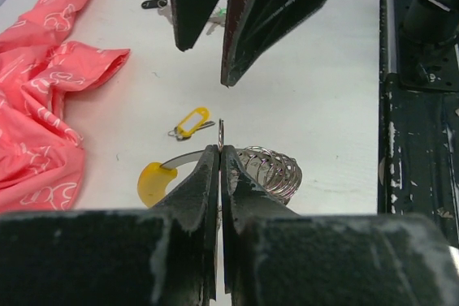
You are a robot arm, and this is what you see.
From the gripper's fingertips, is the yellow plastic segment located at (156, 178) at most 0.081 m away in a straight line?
yes
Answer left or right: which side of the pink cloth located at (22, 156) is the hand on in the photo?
right
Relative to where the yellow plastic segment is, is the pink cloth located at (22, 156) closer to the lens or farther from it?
farther
